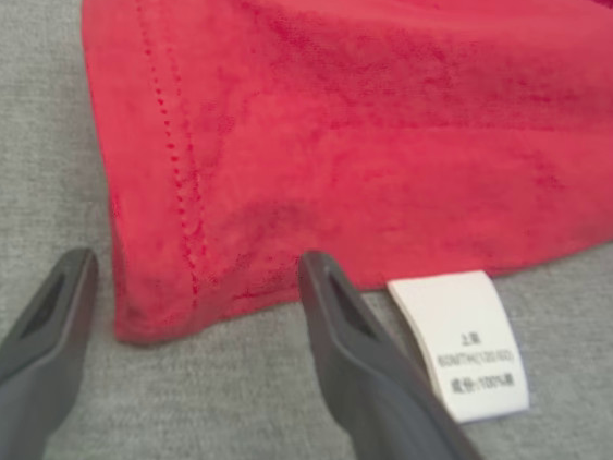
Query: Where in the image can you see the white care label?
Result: (462, 342)
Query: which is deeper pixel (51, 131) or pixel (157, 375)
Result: Pixel (51, 131).
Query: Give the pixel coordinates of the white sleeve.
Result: I don't see a white sleeve.
